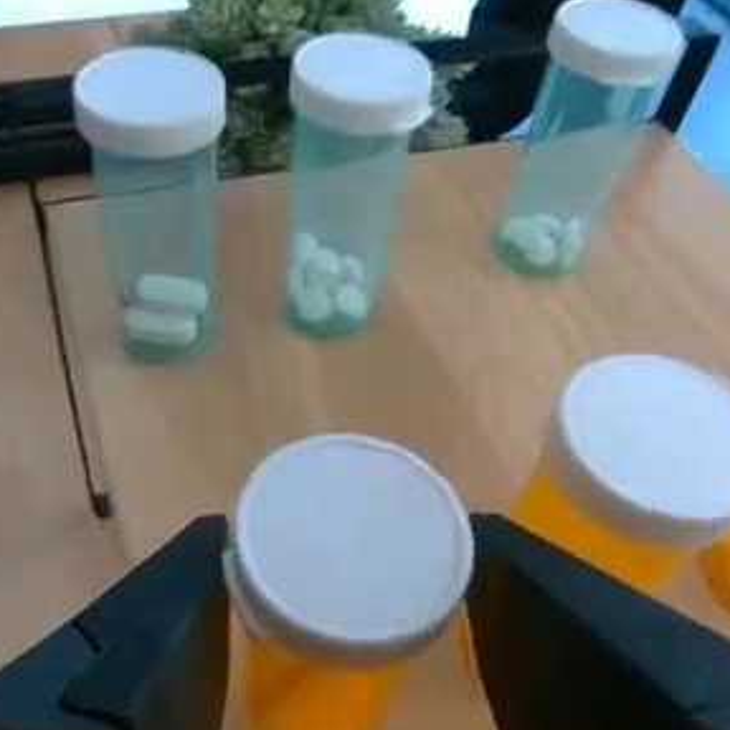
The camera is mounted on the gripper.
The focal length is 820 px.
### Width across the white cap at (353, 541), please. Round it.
About 1 inch

